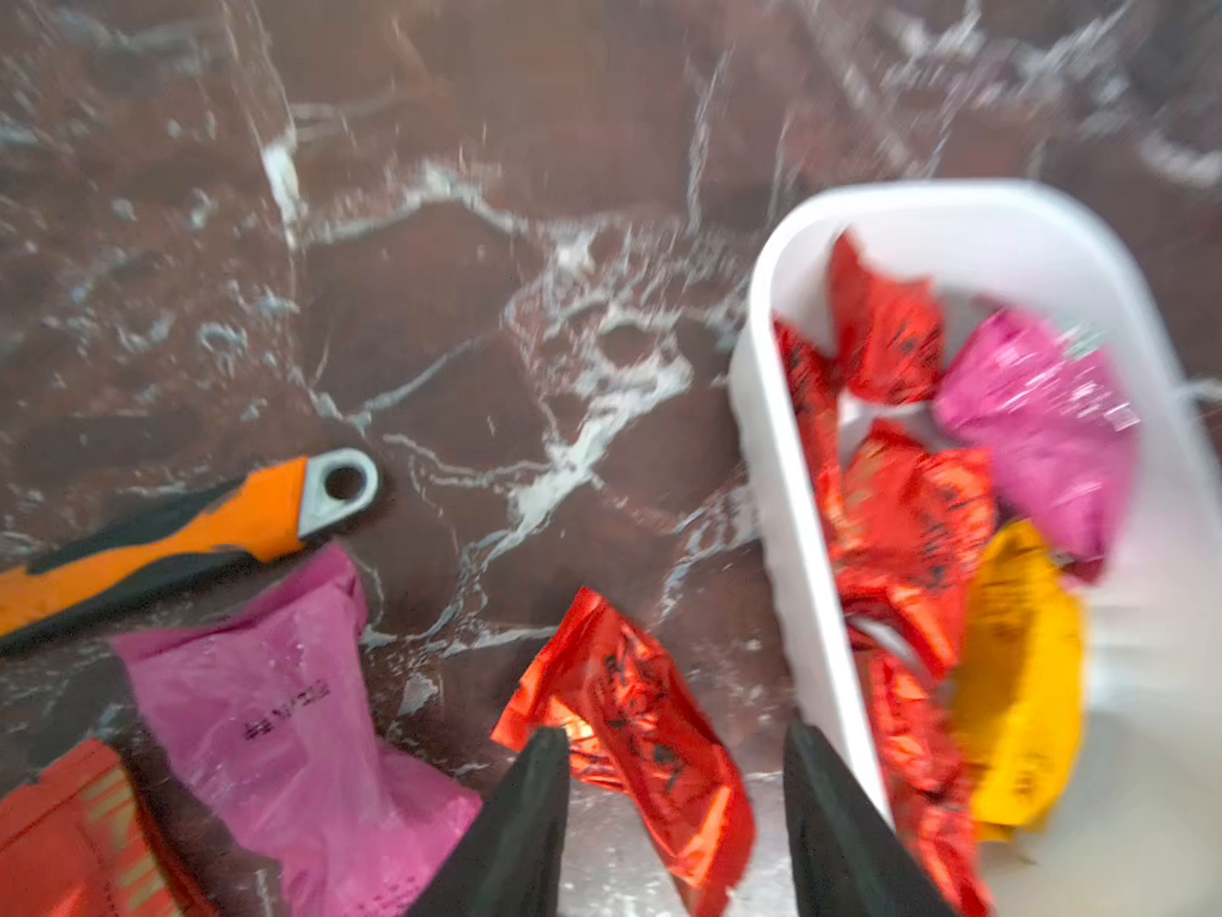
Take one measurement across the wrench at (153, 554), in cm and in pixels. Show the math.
Actual span ≈ 2.6 cm
Endpoints: (138, 513), (167, 591)
Span in the image = √((167 - 138)² + (591 - 513)²) = 83 px
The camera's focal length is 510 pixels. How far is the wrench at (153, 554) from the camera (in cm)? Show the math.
Distance = focal length × actual span / span in the image = 510 × 2.6 / 83 = 16.0 cm
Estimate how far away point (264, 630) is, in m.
0.136
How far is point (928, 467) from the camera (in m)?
0.203
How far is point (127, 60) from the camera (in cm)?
21.1
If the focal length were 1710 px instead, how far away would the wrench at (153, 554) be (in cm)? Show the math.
Distance = focal length × actual span / span in the image = 1710 × 2.6 / 83 = 53.6 cm
